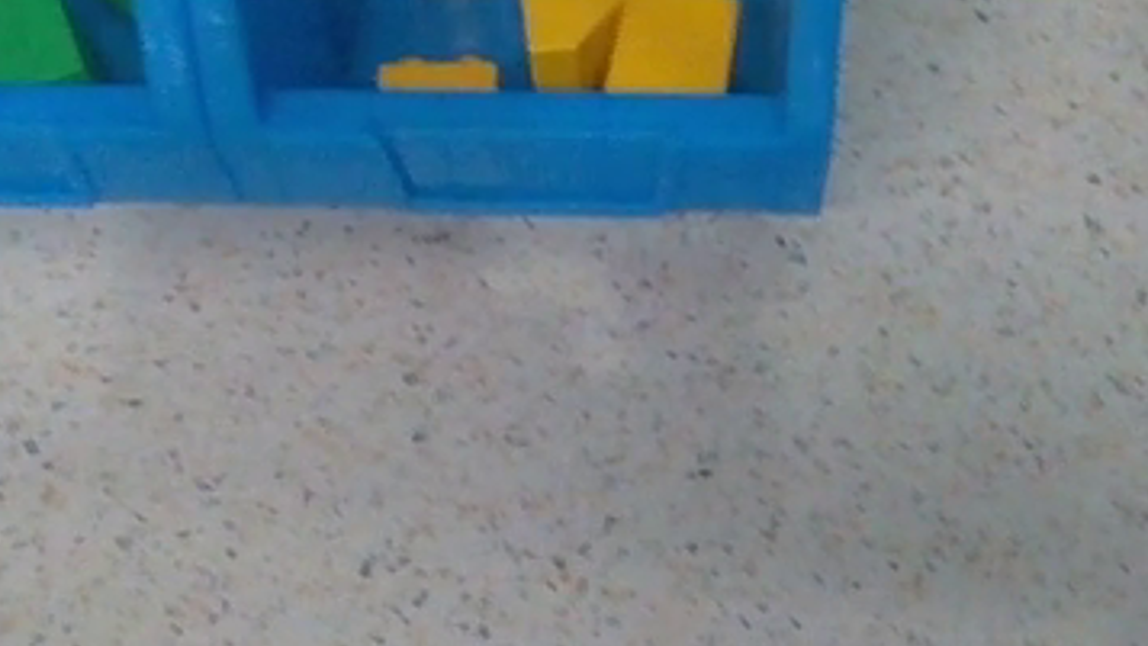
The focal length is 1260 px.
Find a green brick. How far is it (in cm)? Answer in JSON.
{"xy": [11, 33], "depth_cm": 34.7}
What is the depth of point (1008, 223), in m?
0.356
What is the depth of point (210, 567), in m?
0.312
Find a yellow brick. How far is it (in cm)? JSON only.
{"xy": [676, 40], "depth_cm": 34.3}
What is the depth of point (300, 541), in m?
0.315
